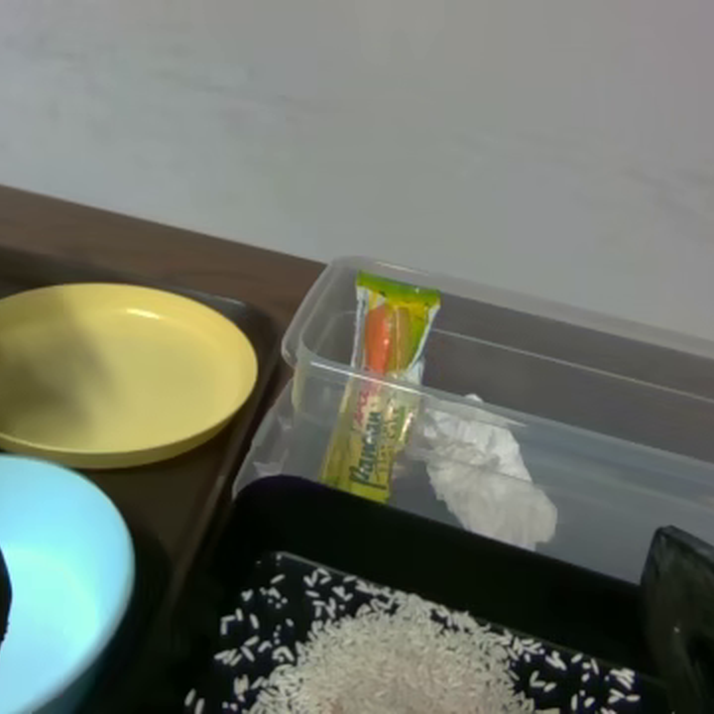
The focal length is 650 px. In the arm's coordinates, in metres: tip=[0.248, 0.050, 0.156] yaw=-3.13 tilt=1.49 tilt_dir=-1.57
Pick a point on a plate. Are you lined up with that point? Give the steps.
Plate: pixel (100, 369)
Spot straight below the gripper: below the picture
Error right in the picture ≈ -0.117 m
Error up in the picture ≈ 0.284 m
Picture right, in the arm's axes = (cos(yaw), sin(yaw)) = (cos(-3.13), sin(-3.13)) = (-1.000, -0.012)
Picture up, in the arm's axes = (-sin(yaw), cos(yaw)) = (0.012, -1.000)
Move = error right · picture right + error up · picture up = -0.117 · (-1.000, -0.012) + 0.284 · (0.012, -1.000) = (0.120, -0.283) m
Target = tip + move = (0.248, 0.050) + (0.120, -0.283) = (0.368, -0.233) m
Distance to move = √(0.120² + (-0.283)²) = 0.307 m
Lined up (within 0.02 m)? 0.307 ≥ 0.02, so no
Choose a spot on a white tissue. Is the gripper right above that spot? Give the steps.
White tissue: pixel (482, 482)
Spot straight below the gripper: below the picture
Error right in the picture ≈ 0.104 m
Error up in the picture ≈ 0.190 m
Picture right, in the arm's axes = (cos(yaw), sin(yaw)) = (cos(-3.13), sin(-3.13)) = (-1.000, -0.012)
Picture up, in the arm's axes = (-sin(yaw), cos(yaw)) = (0.012, -1.000)
Move = error right · picture right + error up · picture up = 0.104 · (-1.000, -0.012) + 0.190 · (0.012, -1.000) = (-0.102, -0.191) m
Target = tip + move = (0.248, 0.050) + (-0.102, -0.191) = (0.146, -0.141) m
Distance to move = √((-0.102)² + (-0.191)²) = 0.217 m
Lined up (within 0.02 m)? 0.217 ≥ 0.02, so no
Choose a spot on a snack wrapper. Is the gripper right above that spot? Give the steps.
Snack wrapper: pixel (399, 306)
Spot straight below the gripper: below the picture
Error right in the picture ≈ 0.055 m
Error up in the picture ≈ 0.253 m
Picture right, in the arm's axes = (cos(yaw), sin(yaw)) = (cos(-3.13), sin(-3.13)) = (-1.000, -0.012)
Picture up, in the arm's axes = (-sin(yaw), cos(yaw)) = (0.012, -1.000)
Move = error right · picture right + error up · picture up = 0.055 · (-1.000, -0.012) + 0.253 · (0.012, -1.000) = (-0.052, -0.254) m
Target = tip + move = (0.248, 0.050) + (-0.052, -0.254) = (0.196, -0.204) m
Distance to move = √((-0.052)² + (-0.254)²) = 0.259 m
Lined up (within 0.02 m)? 0.259 ≥ 0.02, so no
